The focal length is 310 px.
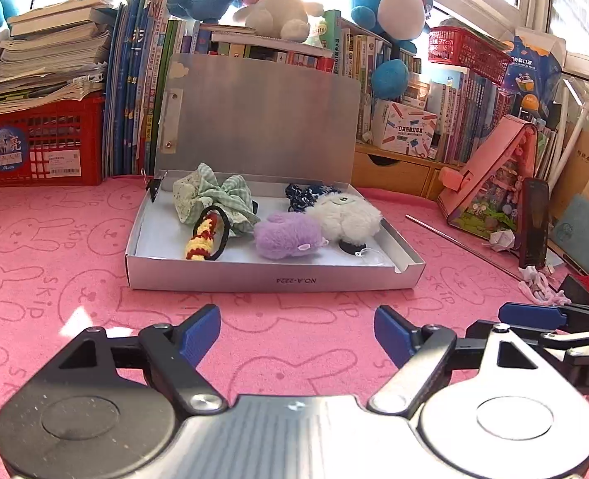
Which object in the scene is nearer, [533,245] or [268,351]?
[268,351]

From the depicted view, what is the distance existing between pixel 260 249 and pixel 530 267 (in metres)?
0.434

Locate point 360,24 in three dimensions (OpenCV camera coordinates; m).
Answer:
(0.125, -0.413, 0.481)

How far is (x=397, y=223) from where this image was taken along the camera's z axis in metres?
0.496

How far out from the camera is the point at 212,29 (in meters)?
0.401

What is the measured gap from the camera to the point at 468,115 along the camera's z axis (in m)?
0.598

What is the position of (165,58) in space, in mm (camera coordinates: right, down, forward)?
(-199, -277, 388)

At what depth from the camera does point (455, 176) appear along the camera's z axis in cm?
53.6

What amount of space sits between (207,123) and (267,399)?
446 millimetres

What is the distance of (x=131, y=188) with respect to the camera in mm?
418

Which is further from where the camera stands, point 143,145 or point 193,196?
point 143,145

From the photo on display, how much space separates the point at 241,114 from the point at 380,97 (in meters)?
0.272

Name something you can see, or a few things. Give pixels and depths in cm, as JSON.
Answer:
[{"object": "white plush", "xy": [346, 218], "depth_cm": 37.3}, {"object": "blue scrunchie", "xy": [305, 193], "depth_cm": 44.3}]

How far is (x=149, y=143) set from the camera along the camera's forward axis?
43.2 centimetres

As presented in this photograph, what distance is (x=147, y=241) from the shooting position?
30.4cm

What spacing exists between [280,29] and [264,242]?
1.275 feet

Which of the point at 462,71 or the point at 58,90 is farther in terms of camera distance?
the point at 462,71

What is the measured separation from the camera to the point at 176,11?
1.264ft
